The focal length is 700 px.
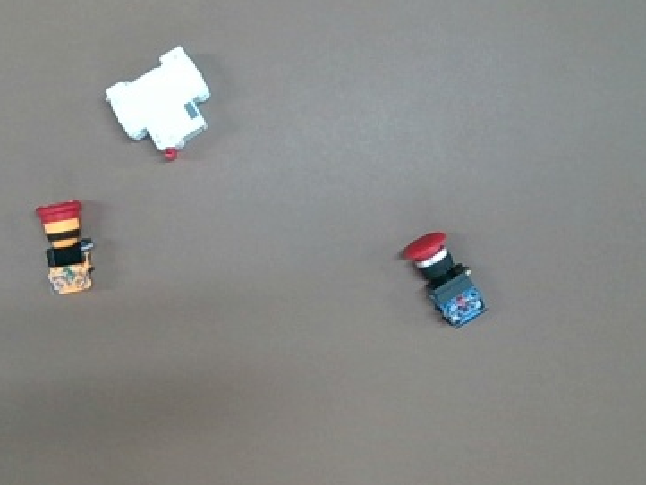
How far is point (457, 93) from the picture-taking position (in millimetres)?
621

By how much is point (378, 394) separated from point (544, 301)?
16.9cm

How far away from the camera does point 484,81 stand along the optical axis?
62.2 centimetres

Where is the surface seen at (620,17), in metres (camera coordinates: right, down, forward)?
(0.253, -0.194, 0.630)

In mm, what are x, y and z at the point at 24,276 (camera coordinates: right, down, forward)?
(-267, 30, 592)

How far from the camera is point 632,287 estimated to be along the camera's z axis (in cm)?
64.6

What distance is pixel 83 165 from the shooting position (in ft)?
1.943

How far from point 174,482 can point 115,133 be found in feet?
1.049

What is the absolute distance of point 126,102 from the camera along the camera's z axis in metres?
0.559

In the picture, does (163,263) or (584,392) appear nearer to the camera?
(163,263)

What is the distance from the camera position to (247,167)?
1.991ft

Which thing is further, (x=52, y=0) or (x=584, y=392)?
(x=584, y=392)

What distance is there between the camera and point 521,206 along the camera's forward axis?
0.632 meters

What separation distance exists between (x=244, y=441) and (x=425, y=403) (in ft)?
0.547

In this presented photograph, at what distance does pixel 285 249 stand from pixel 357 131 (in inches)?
4.75

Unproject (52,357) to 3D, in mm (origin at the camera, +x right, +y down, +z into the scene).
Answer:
(-244, 104, 599)

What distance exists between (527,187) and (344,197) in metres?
0.160

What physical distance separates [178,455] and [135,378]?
0.266 feet

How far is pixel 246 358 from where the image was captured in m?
0.617

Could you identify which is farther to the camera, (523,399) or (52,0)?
(523,399)

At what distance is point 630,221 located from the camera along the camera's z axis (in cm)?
64.2
